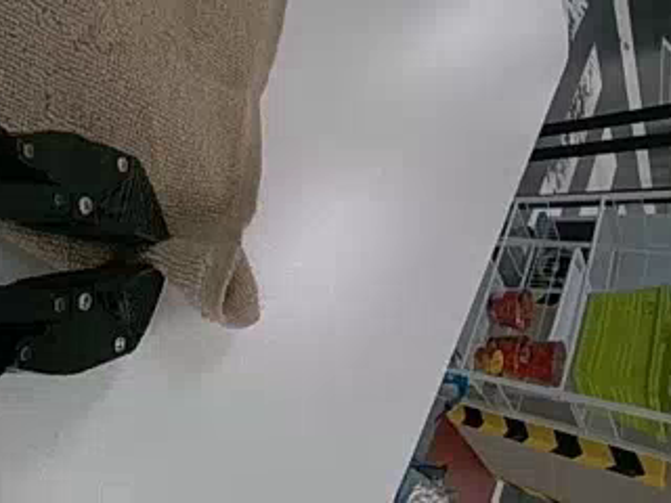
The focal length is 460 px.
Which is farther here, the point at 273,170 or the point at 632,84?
the point at 632,84

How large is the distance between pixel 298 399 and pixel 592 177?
14.254ft

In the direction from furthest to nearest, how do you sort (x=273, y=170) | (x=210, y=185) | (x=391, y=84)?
(x=391, y=84) → (x=273, y=170) → (x=210, y=185)

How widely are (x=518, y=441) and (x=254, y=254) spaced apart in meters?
1.976

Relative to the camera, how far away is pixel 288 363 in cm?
27.5

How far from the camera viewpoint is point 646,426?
1.195 meters

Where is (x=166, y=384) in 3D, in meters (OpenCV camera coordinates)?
(-0.082, 0.065, 0.218)

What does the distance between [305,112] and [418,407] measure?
0.249 meters

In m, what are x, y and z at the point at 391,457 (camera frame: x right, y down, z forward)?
(0.042, 0.157, 0.348)

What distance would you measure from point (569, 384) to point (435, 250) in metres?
1.045

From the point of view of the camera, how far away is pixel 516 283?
2.295 meters

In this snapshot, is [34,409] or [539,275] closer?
[34,409]

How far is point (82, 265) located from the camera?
0.599ft

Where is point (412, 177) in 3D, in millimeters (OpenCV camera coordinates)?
(61, -60, 369)

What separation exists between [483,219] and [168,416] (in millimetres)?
349

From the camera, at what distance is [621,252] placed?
1.770m

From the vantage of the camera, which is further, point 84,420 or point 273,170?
point 273,170

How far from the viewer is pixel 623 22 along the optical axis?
468.8 centimetres

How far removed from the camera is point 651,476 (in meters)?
1.584

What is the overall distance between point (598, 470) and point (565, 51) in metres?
1.724

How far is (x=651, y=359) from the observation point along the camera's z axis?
1.148 m

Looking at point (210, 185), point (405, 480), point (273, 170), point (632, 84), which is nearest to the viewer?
point (210, 185)

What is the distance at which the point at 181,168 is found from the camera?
216 mm
